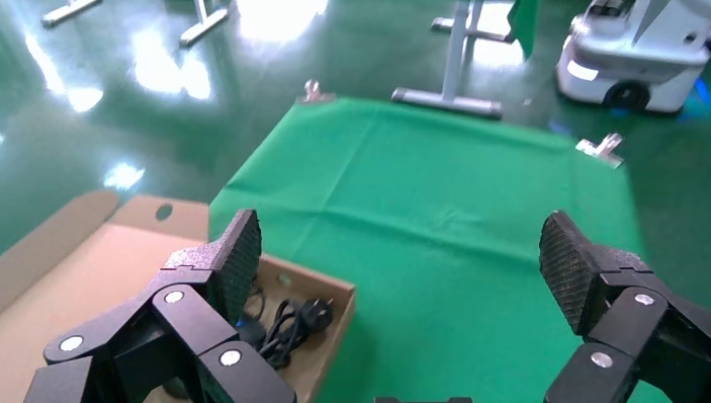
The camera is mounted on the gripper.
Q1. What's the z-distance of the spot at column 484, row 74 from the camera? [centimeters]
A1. 240.6 centimeters

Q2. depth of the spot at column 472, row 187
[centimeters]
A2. 65.6 centimeters

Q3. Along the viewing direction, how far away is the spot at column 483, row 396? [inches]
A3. 17.0 inches

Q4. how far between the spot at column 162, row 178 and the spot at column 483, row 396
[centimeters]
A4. 175.0 centimeters

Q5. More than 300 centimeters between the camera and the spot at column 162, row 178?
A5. no

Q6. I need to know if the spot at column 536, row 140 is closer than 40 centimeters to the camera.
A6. no

